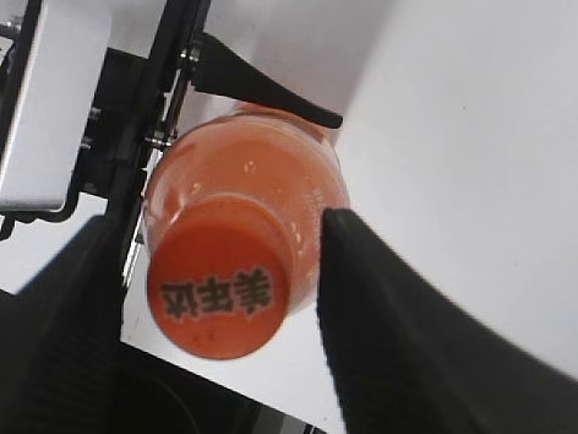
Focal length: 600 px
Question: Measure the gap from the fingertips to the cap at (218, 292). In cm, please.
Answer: 0.7 centimeters

